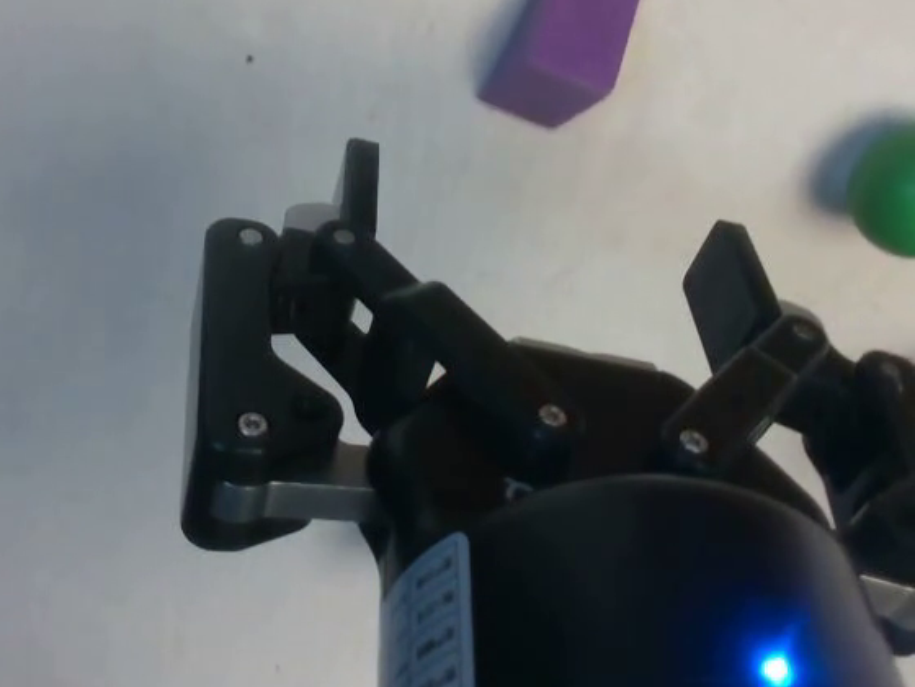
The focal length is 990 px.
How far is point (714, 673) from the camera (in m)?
0.100
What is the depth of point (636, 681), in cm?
9.9
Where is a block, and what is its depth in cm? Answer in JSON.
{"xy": [564, 31], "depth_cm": 28.2}
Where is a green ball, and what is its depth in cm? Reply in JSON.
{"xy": [891, 187], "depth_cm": 31.3}
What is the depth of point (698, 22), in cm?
30.2
